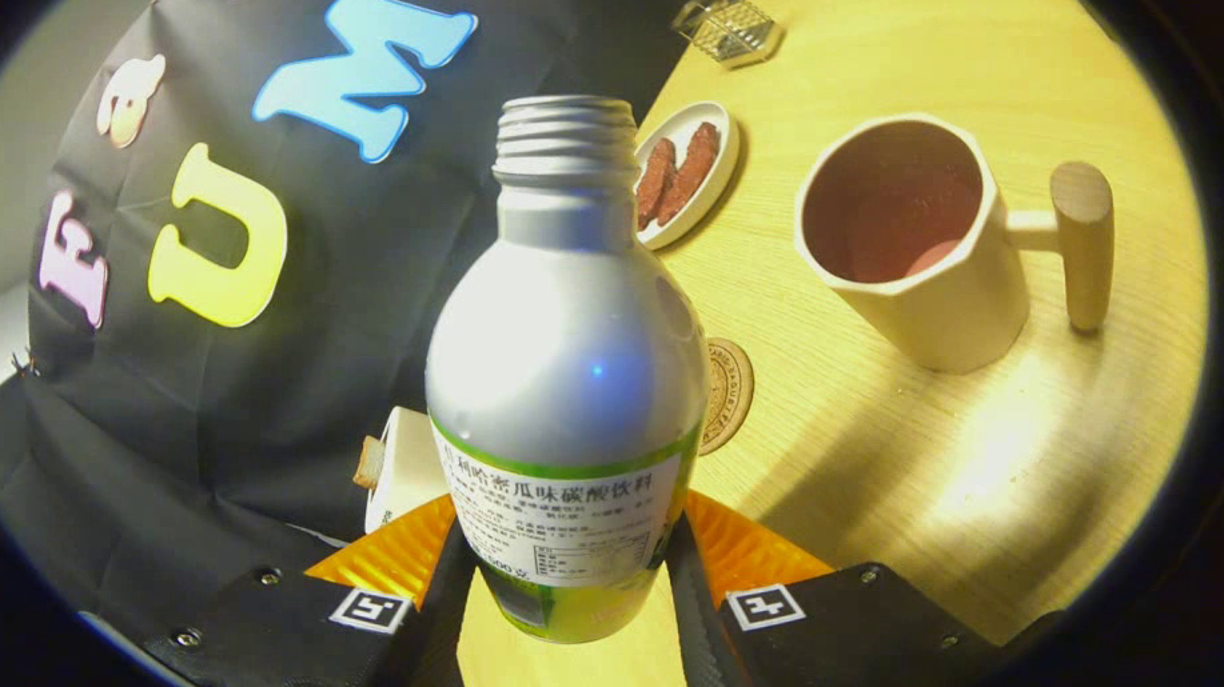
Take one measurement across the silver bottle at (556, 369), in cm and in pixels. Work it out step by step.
Real size ≈ 5.6 cm
Edges: (427, 369), (705, 369)
Apparent size = 705 - 427 = 278 px
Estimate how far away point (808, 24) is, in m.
0.367
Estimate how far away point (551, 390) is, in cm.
7.4
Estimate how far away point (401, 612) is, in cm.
6.4
